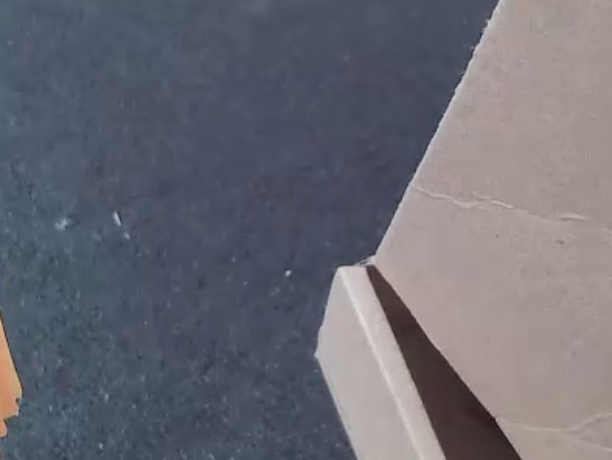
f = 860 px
Input: What's the distance to the surface at [41, 45] from the camera position? Roughly is fine.
Output: Close to 31 cm.
Input: For the log: distance between the surface at [120, 109] and the surface at [2, 446]? Roughly is fine.
Output: Roughly 13 cm in a straight line.
Input: Give me the range from the camera to the surface at [24, 338]. Roughly is fine.
Output: The surface at [24, 338] sits about 27 cm away.
Input: How far is the surface at [146, 55] from where the picture was taken? Roughly is fine.
Output: Depth: 31 cm.
Input: From this vantage point, how far off is the surface at [2, 446]? Roughly is fine.
Output: 25 cm, roughly.
Input: How far away does the surface at [188, 92] sit from the point where this was shot? Roughly is fine.
Output: The depth is 31 cm.
Input: The surface at [120, 109] is how far from the camera? Roughly is fine.
Output: The depth is 30 cm.
